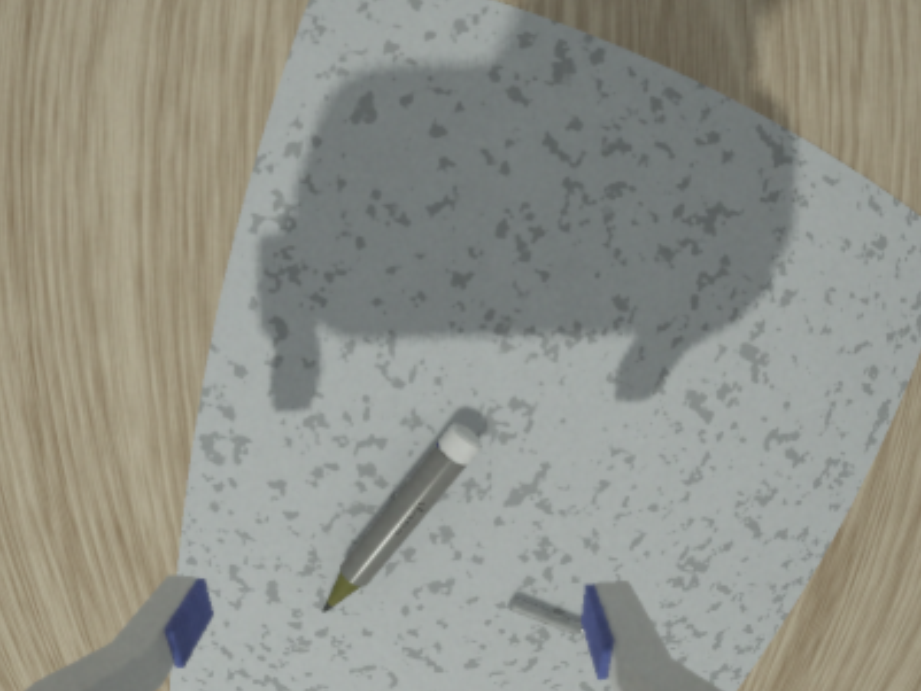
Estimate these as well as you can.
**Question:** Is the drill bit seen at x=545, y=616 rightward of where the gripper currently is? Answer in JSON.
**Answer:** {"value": true}

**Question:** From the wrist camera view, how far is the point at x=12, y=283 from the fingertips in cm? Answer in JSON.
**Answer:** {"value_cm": 17.9}

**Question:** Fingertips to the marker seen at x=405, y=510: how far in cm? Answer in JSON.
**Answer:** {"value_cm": 5.6}

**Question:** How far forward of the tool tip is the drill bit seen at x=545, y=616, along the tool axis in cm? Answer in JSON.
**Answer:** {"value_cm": 6.6}

